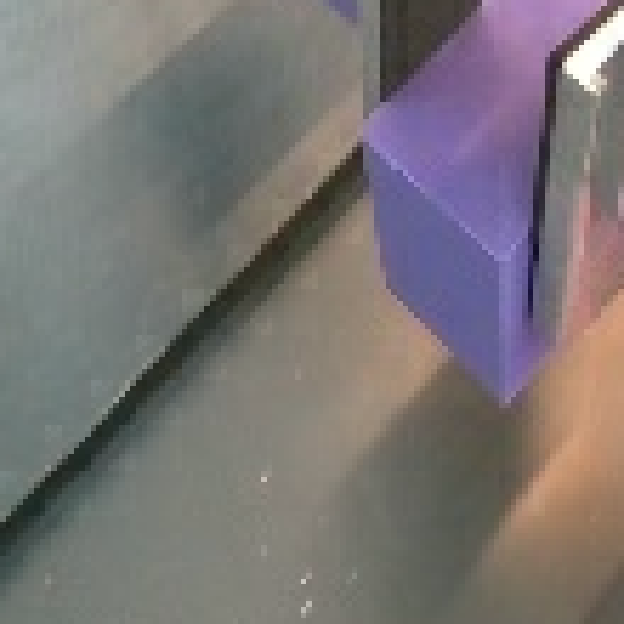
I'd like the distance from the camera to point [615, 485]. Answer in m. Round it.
about 0.21 metres
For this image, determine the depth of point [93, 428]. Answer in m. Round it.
about 0.24 metres
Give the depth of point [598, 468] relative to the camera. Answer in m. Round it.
about 0.22 metres
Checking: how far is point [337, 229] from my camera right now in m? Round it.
about 0.27 metres
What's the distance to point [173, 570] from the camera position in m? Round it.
about 0.23 metres
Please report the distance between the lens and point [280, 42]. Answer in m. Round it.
about 0.27 metres
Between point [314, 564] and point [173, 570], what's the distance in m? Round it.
about 0.04 metres
